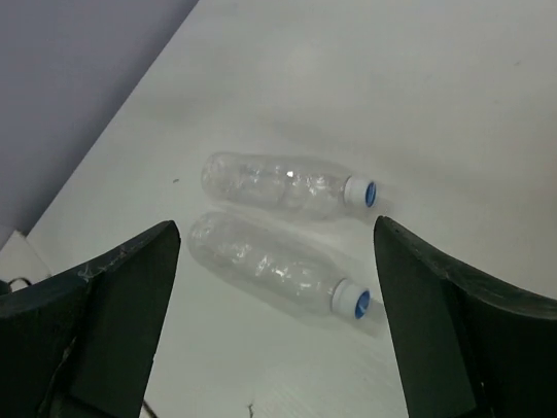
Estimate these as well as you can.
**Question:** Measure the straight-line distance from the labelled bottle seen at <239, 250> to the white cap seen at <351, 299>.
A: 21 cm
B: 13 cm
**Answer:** B

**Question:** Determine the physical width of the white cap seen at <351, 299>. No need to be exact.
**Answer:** 3 cm

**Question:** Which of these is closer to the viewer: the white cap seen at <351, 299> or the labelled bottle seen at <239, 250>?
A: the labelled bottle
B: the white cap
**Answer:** B

